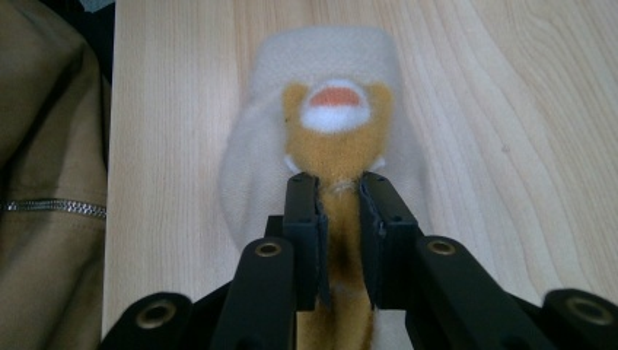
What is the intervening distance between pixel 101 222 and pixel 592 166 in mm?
294

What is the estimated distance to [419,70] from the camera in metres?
0.196

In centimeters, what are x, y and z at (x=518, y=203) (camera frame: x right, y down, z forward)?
(11.5, 1.6, 17.3)

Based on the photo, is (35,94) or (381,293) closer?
(381,293)

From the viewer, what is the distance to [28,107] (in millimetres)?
204

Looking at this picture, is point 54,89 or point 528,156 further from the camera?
point 54,89

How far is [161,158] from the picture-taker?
19.0 cm

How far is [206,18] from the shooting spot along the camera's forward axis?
0.707 ft

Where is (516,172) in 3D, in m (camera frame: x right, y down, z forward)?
(0.117, -0.001, 0.177)

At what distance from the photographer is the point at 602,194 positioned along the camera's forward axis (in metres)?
0.172

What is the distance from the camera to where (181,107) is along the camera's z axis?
19.9cm

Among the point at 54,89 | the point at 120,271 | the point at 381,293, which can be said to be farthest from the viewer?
the point at 54,89

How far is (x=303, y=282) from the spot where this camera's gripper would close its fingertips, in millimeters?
44

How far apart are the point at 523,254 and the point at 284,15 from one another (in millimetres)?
203

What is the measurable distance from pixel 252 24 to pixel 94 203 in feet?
0.510

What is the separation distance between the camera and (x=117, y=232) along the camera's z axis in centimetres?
18.0

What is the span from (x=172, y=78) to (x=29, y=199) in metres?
0.120

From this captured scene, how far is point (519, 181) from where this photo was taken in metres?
0.176

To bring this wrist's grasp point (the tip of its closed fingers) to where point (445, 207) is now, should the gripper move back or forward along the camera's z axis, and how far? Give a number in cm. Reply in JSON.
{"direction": "forward", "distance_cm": 6.1}

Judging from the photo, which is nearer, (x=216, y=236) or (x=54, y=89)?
(x=216, y=236)

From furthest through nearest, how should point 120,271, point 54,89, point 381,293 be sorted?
1. point 54,89
2. point 120,271
3. point 381,293

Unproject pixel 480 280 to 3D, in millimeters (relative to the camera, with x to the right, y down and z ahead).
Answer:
(32, 19, 58)

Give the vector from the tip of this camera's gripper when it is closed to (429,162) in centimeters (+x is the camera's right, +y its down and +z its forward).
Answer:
(6.0, -1.3, 6.8)

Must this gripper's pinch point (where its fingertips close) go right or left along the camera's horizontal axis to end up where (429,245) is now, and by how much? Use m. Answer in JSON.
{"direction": "right", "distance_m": 0.017}

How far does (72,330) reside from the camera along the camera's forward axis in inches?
7.75

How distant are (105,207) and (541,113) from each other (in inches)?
10.78

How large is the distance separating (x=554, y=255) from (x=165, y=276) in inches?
8.18
